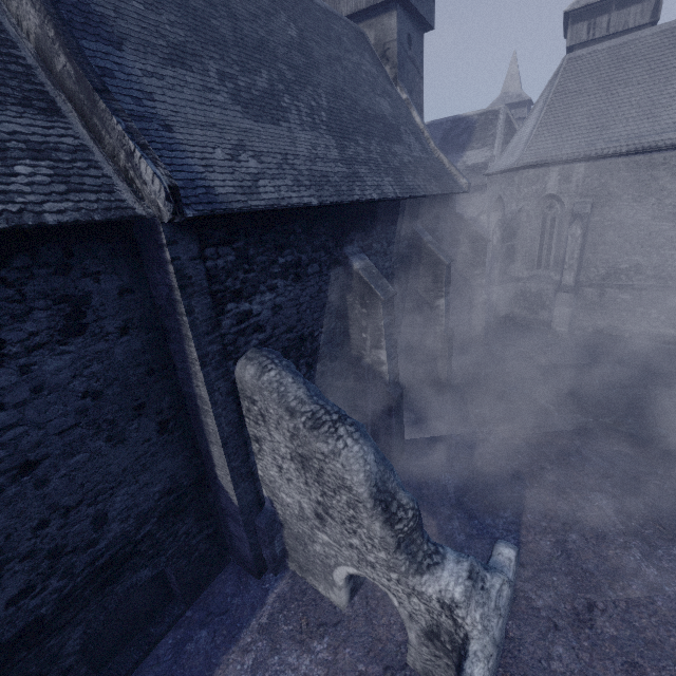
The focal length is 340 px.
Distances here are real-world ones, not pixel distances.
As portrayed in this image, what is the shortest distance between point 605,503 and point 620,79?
665 inches

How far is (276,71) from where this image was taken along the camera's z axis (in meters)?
7.62

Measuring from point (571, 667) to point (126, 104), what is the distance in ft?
34.1

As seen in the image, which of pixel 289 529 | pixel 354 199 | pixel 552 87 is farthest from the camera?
pixel 552 87

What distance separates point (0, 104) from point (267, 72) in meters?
5.24

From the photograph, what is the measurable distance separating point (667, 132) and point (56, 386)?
19.6 meters

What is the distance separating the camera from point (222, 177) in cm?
495

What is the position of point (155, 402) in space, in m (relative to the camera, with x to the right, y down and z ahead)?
(-2.86, 1.02, 5.30)

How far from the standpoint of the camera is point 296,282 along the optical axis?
21.8 ft

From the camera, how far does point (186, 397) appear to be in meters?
5.68

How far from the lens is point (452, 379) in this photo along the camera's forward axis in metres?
13.4

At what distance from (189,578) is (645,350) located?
17.9 metres

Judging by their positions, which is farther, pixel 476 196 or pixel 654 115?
pixel 476 196

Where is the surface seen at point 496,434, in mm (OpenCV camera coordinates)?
(4784, 2909, 10172)

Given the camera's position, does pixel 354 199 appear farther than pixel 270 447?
Yes

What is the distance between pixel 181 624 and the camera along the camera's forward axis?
6.22m

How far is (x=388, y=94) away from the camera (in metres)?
12.7

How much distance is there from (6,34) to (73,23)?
0.84m

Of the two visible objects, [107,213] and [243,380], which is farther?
[243,380]

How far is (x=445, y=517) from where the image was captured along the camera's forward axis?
7750 mm

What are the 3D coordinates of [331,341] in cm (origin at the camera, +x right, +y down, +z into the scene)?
(-16, 9, 791)

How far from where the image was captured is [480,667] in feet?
12.9

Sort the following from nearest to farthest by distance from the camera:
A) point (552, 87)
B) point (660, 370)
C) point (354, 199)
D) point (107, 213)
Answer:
point (107, 213), point (354, 199), point (660, 370), point (552, 87)
